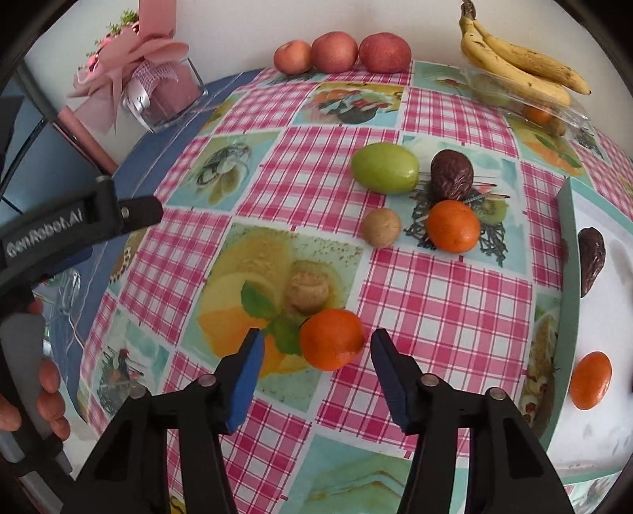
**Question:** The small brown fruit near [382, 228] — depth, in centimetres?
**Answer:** 14.1 cm

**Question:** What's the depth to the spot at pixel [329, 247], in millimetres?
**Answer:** 168 mm

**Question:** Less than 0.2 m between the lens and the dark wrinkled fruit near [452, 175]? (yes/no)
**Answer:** yes

